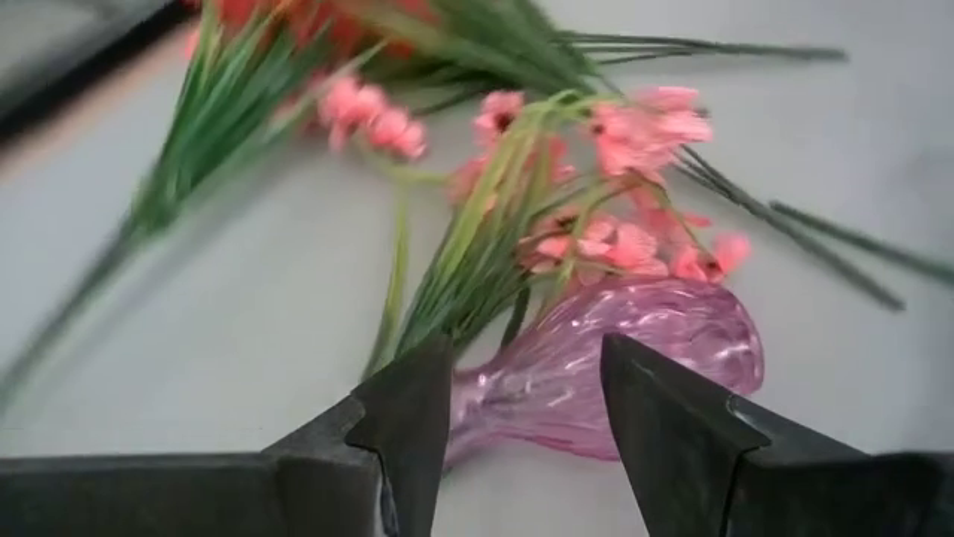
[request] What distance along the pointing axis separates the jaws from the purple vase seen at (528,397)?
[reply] Roughly 24 millimetres
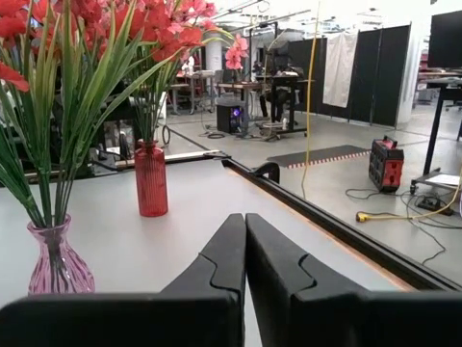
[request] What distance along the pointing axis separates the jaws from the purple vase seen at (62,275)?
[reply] Roughly 150 millimetres
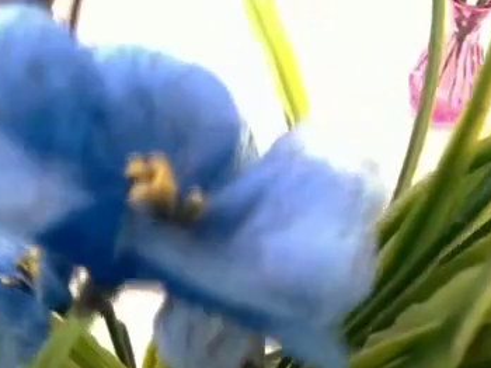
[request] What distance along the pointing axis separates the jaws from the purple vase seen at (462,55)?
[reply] Roughly 279 millimetres
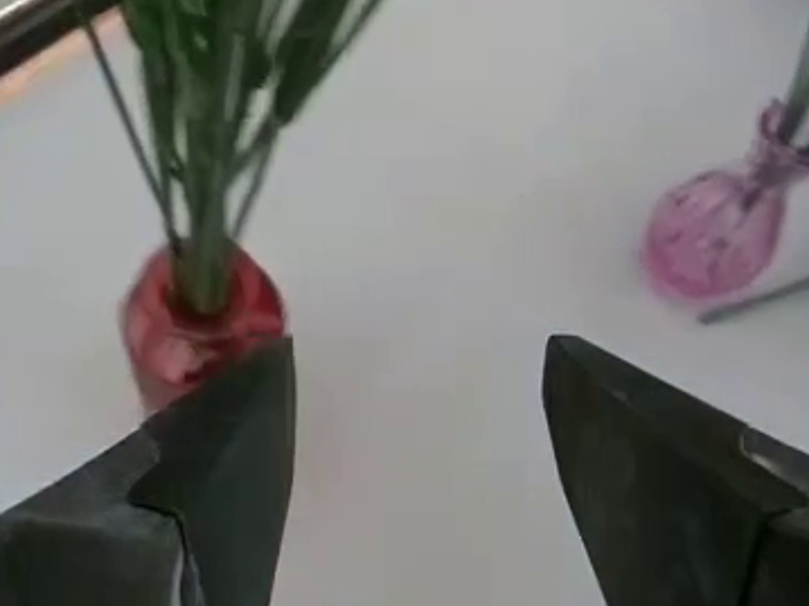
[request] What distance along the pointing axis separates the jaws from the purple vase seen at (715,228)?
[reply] Roughly 239 millimetres
